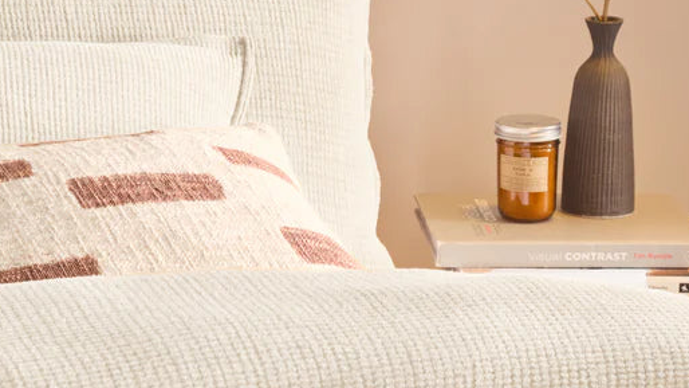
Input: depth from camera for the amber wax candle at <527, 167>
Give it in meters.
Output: 2.45 meters
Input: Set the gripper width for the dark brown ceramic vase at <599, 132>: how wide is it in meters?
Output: 0.06 meters
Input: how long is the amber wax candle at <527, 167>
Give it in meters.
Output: 0.10 meters
